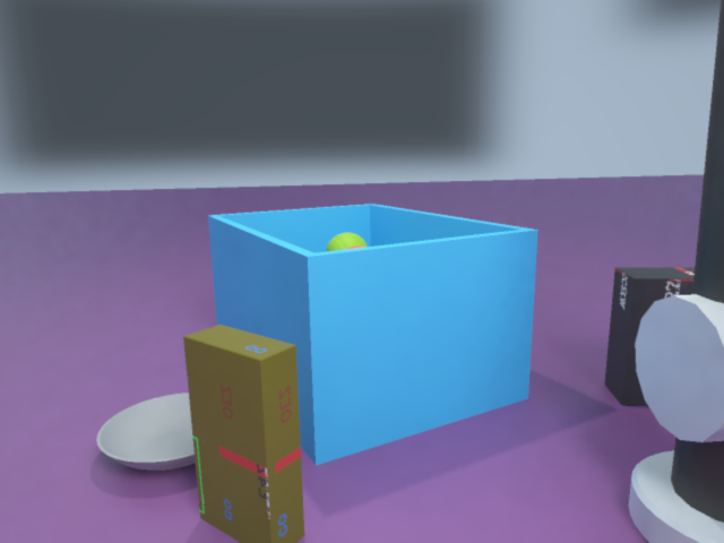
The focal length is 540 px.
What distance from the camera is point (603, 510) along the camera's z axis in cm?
47.9

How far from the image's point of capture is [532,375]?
2.516 ft

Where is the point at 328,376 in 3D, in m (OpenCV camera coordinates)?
(-0.034, 0.106, 0.543)

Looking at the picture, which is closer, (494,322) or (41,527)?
(41,527)

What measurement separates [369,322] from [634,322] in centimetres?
33.3

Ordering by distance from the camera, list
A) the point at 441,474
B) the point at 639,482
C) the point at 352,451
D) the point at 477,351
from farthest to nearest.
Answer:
the point at 477,351
the point at 352,451
the point at 441,474
the point at 639,482

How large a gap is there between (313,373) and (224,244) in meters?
0.321

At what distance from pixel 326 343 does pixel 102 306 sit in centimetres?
80.7

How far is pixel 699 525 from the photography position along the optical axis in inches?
16.07

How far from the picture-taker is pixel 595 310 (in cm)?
106.2

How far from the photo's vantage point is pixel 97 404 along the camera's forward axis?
69.9cm

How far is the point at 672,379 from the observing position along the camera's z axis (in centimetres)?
41.8

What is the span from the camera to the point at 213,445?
1.453 ft

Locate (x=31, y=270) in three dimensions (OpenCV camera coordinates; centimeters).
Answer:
(-93.1, -0.2, 151.1)

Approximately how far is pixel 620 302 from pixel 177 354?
65.9cm

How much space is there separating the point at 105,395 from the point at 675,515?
666mm

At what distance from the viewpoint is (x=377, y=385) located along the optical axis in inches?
22.61

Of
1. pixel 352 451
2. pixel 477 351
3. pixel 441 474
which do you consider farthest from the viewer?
pixel 477 351

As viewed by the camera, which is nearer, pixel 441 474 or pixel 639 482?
pixel 639 482

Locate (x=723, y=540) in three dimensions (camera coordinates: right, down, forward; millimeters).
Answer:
(264, 196, 393)

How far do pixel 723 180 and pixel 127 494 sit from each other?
0.571 metres

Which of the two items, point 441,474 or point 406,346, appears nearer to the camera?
point 441,474

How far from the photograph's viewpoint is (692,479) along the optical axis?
1.395ft
